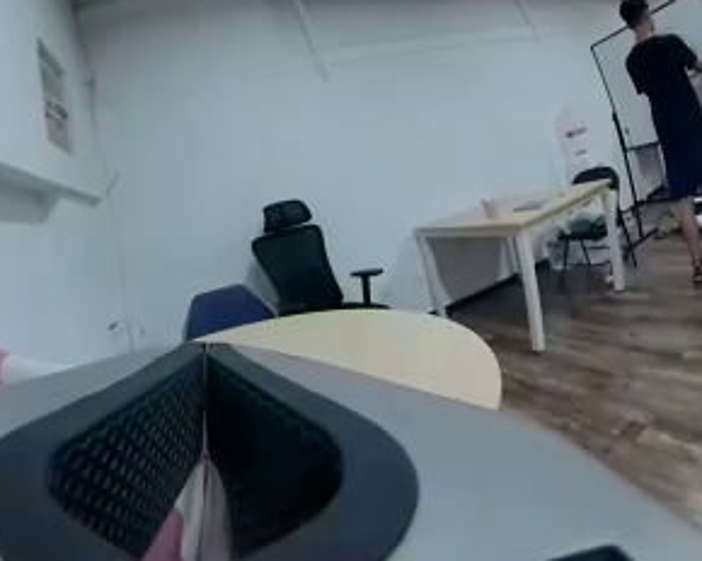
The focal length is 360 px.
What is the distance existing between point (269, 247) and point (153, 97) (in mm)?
1270

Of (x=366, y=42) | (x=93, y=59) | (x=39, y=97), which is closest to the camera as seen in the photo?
(x=39, y=97)

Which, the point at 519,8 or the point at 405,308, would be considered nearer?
the point at 405,308

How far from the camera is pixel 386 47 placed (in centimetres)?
258.9

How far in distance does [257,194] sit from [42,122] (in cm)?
142.9

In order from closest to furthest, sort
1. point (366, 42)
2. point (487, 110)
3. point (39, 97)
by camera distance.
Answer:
point (39, 97) < point (366, 42) < point (487, 110)

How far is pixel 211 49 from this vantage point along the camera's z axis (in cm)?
204.5

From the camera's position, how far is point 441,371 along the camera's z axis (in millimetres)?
777

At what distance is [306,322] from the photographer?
1240mm

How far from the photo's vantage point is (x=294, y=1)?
2222 millimetres

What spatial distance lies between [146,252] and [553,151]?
11.812ft

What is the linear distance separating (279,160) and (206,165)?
0.495 m

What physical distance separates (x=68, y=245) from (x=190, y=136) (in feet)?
3.495

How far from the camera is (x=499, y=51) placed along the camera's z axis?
3077 mm

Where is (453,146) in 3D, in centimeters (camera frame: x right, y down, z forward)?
(85.8, -100.8, 289.9)

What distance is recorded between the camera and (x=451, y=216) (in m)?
2.864

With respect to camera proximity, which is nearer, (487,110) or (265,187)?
(265,187)

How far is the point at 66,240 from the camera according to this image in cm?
145.6

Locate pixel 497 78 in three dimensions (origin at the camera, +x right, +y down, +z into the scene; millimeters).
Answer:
(1422, -1677, 3068)

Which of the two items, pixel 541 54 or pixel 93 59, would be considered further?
pixel 541 54

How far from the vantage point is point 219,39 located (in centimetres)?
205.4

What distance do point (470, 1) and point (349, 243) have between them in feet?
8.526

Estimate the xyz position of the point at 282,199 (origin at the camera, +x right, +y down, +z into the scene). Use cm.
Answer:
(-43.8, -52.2, 237.6)
